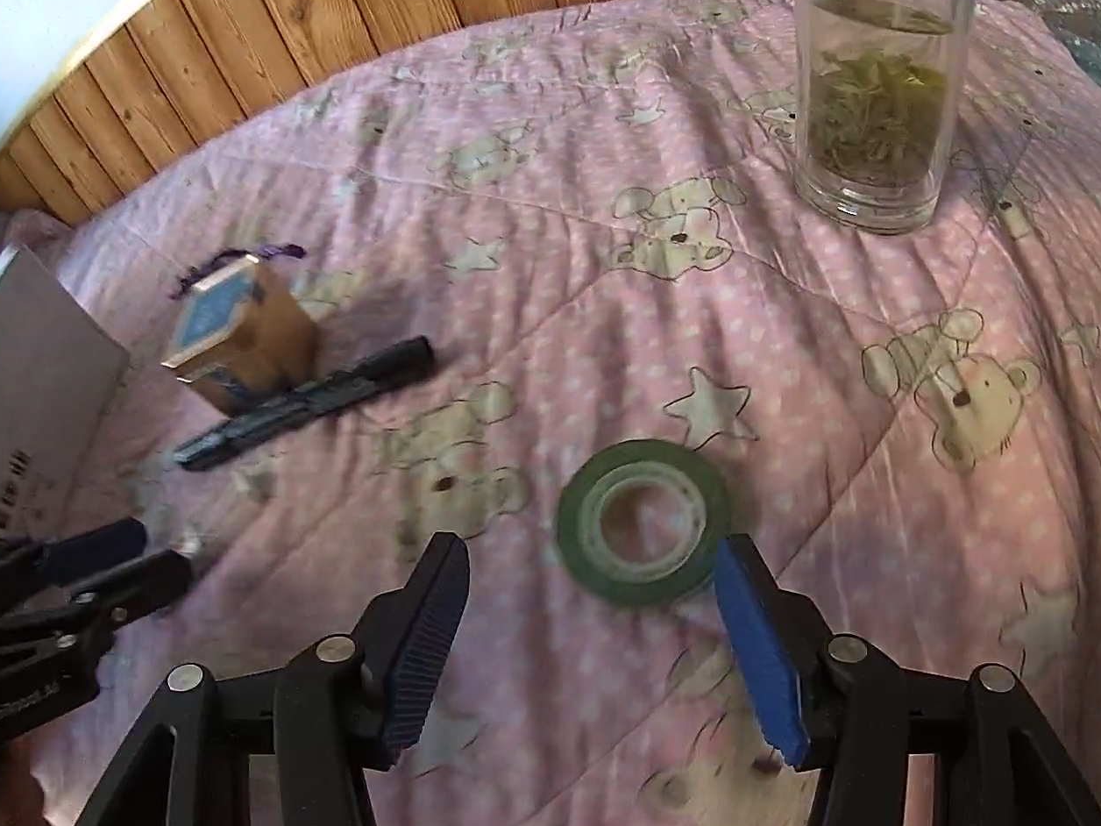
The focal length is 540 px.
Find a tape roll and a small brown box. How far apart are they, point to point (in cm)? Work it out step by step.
Tape roll: at (636, 465), depth ≈ 15.4 cm
Small brown box: at (242, 342), depth ≈ 17.3 cm
Gap across the image ≈ 15.0 cm
Depth gap = 17.3 - 15.4 = 1.9 cm
Total distance = √(gap across the image² + depth gap²) = √(15.0² + 1.9²) = 15.1 cm
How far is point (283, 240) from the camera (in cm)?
28.1
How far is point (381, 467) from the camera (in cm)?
18.0
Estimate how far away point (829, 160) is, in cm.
19.4
